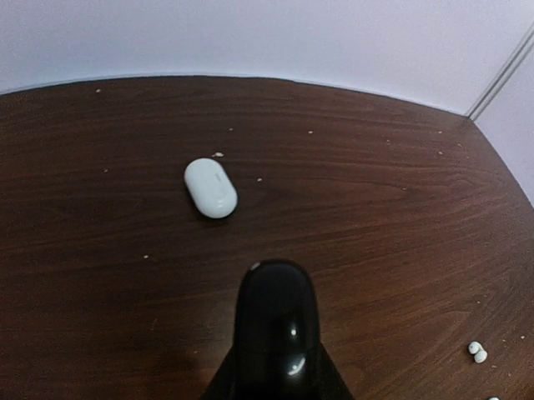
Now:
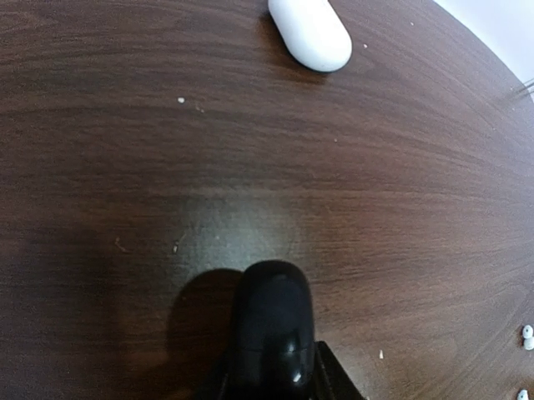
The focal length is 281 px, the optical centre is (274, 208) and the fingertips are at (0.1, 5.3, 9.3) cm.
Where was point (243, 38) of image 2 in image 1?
[173, 209]
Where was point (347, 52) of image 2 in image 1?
[234, 199]
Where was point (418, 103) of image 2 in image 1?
[305, 207]
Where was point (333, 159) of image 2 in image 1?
[232, 271]
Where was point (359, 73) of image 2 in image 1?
[252, 205]
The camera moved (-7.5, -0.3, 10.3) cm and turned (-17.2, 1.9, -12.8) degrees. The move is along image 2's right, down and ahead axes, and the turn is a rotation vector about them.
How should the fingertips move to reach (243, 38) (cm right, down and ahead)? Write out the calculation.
In image 1: (173, 209)
Lens distortion: large, but it mostly cancels out here
Without the rotation = (173, 209) rotated by (17.2, -1.9, 12.8) degrees = (168, 96)
Disparity in x = 168 - 243 = -75 px
Pixels from centre = 168 - 274 = -106 px
Depth = (focal length × move right - pixels from centre × move ahead) / disparity = (281 × (-7.5) - (-106) × 10.3) / (-75) = (-2107.5 - (-1091.8)) / (-75) = -1015.7 / (-75) = 13.5 cm
Right of the camera ≈ -1.7 cm
Down from the camera ≈ -9.3 cm
Offset = (right, down, depth) - fingertips = (-1.7, -9.3, 13.5) - (0.1, 5.3, 9.3) = (-1.8, -14.6, 4.2) cm
Is that point where the fingertips would close? no
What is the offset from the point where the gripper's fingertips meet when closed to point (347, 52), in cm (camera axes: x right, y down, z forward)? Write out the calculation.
In image 1: (234, 199)
Lens distortion: too large to triangulate
Estimated depth ≈ 13.5 cm
Right of the camera ≈ 4.0 cm
Down from the camera ≈ -8.6 cm
Offset = (right, down, depth) - fingertips = (4.0, -8.6, 13.5) - (0.1, 5.3, 9.3) = (3.9, -13.9, 4.2) cm
Is that point where the fingertips would close? no
